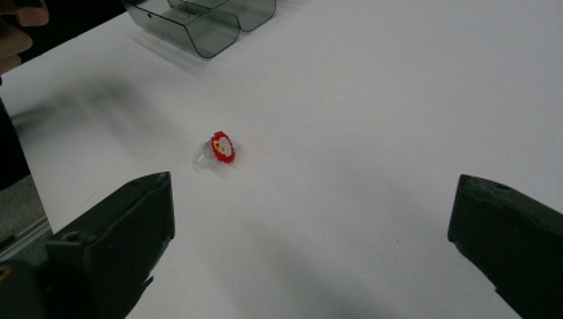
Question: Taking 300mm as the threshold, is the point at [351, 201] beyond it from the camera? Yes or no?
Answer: no

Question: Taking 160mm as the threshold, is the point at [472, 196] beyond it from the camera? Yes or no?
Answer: no

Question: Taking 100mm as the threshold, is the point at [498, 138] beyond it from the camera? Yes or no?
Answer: yes

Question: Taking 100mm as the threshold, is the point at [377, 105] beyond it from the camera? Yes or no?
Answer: yes

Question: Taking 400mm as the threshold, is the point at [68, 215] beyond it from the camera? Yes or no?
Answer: no

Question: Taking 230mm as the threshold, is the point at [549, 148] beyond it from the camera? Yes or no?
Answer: no

